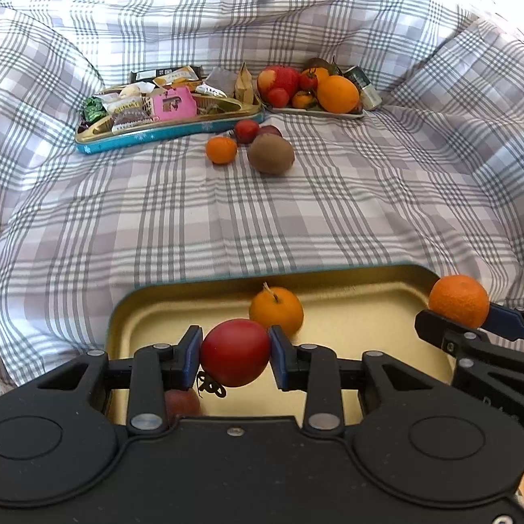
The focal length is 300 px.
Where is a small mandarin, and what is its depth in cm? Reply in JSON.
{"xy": [221, 150], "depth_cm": 35.8}
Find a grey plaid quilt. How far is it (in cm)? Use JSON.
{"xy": [274, 218], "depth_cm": 31.5}
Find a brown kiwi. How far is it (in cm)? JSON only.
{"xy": [271, 153], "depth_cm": 33.5}
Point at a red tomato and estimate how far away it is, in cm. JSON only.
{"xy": [247, 130], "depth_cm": 38.9}
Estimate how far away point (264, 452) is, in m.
0.05
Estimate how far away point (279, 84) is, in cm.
43.8
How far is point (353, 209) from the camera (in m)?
0.32
